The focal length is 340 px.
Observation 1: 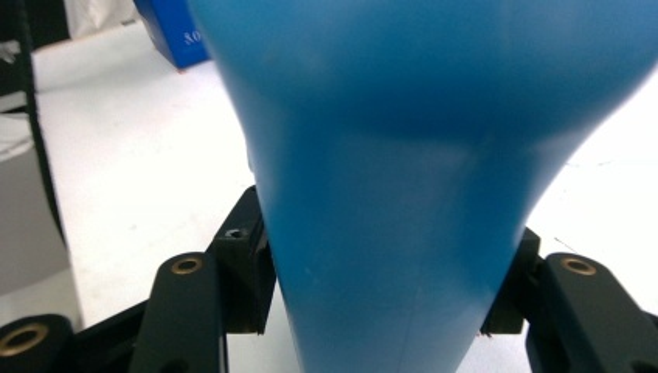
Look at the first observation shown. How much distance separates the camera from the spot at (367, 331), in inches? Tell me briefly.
The spot at (367, 331) sits 2.8 inches from the camera.
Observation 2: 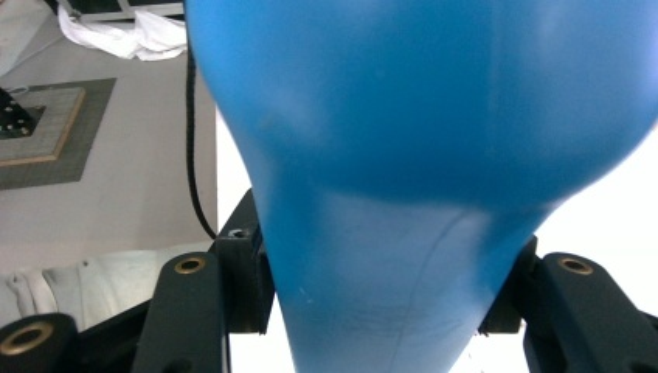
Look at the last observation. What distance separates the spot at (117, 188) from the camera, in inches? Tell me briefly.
The camera depth at the spot at (117, 188) is 46.2 inches.
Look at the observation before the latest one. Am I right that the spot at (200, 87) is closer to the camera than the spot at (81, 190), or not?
no
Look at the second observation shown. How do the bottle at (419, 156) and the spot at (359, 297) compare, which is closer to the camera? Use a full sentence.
Comparing the bottle at (419, 156) and the spot at (359, 297), the smaller distance from the camera belongs to the bottle at (419, 156).
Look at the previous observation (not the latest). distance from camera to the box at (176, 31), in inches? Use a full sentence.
The z-distance from the camera to the box at (176, 31) is 14.3 inches.
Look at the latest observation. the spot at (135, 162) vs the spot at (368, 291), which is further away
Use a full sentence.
Ranking the spot at (135, 162) and the spot at (368, 291) by depth, the farther comes out as the spot at (135, 162).
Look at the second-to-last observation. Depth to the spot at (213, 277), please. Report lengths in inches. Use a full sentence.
The camera sees the spot at (213, 277) at a depth of 2.6 inches.
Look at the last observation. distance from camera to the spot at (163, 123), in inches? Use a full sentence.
The spot at (163, 123) lies at roughly 54.2 inches from the camera.
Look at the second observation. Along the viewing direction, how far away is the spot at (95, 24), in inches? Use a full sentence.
The camera is separated from the spot at (95, 24) by 65.7 inches.
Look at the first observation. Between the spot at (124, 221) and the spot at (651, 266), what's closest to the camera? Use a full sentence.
Between the spot at (124, 221) and the spot at (651, 266), the one closer to the camera is the spot at (651, 266).
